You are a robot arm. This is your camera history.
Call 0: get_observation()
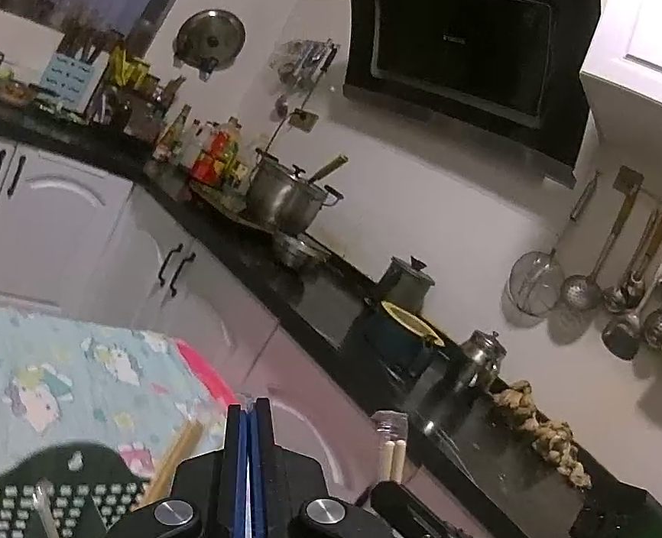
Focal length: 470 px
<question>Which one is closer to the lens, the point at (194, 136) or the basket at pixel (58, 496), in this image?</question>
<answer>the basket at pixel (58, 496)</answer>
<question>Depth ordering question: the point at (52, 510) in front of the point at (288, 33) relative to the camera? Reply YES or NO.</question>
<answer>YES</answer>
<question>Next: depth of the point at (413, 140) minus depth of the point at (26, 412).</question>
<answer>1.05 meters</answer>
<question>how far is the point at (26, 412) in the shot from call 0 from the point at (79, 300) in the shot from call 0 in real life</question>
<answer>1.11 meters</answer>
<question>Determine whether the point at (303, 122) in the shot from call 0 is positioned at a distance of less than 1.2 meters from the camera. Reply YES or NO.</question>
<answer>NO</answer>
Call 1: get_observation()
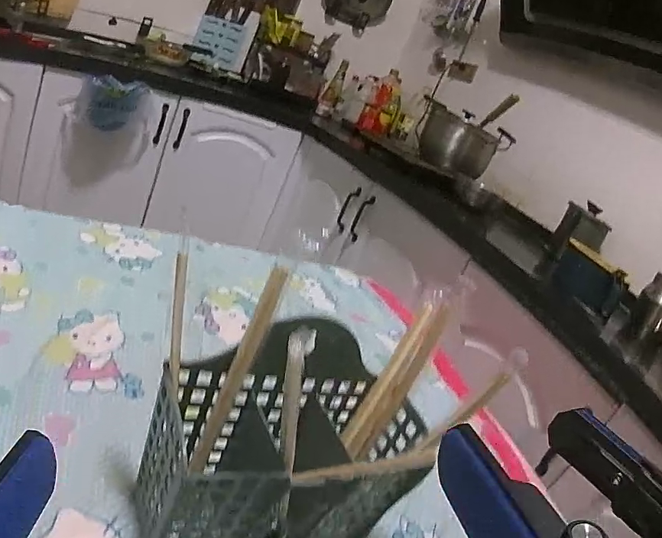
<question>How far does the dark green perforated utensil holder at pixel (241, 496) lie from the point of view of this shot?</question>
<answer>0.23 meters</answer>
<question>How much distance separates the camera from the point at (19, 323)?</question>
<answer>0.37 meters</answer>
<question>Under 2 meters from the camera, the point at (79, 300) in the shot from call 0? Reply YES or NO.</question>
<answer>YES</answer>
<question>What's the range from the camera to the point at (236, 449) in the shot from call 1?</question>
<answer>0.28 meters</answer>
